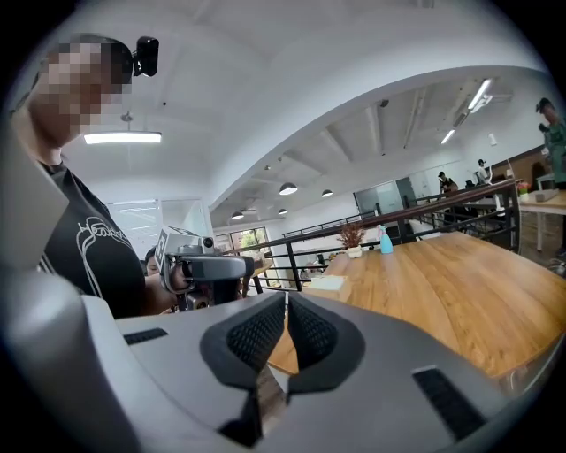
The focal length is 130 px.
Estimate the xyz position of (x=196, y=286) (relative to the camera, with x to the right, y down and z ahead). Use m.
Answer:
(-0.130, 0.089, 0.169)

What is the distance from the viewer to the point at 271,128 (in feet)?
5.454

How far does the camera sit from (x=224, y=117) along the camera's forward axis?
236.9cm

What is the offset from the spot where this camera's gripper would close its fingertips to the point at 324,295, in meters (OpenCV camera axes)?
(0.158, 0.208, 0.352)

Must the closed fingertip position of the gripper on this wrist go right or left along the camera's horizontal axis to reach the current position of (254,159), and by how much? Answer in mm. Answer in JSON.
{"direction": "left", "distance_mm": 454}

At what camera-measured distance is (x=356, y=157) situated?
5.576 m

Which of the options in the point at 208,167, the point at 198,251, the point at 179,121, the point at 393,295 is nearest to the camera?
the point at 198,251

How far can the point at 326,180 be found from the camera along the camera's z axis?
6.866 m

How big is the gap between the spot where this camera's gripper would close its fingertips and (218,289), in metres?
0.118

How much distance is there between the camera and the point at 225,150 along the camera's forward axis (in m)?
2.481

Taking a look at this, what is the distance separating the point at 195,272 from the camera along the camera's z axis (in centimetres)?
14.5

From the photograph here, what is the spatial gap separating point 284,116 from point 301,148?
9.813 ft

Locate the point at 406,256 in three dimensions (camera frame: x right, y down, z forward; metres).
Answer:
(0.740, 0.179, 0.628)

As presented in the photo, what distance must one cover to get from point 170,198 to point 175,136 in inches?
54.94

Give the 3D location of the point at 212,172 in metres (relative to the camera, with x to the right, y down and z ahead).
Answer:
(-1.772, -1.358, 2.956)

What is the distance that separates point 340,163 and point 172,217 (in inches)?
266.94

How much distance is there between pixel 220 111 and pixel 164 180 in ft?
6.471

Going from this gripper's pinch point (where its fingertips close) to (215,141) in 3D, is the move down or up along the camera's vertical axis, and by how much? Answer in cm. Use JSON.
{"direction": "up", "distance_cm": 213.1}

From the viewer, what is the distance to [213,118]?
7.261ft

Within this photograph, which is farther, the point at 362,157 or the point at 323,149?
the point at 362,157

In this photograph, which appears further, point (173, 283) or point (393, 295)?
point (393, 295)

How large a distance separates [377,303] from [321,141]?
4.890 meters

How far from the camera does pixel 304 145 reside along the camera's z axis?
406.3cm

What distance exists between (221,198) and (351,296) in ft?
10.187

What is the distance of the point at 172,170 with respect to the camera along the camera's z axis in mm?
2521

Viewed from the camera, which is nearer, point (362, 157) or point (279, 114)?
point (279, 114)

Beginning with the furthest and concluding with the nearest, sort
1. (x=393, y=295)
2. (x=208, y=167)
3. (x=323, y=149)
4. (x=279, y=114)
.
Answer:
(x=323, y=149)
(x=208, y=167)
(x=279, y=114)
(x=393, y=295)
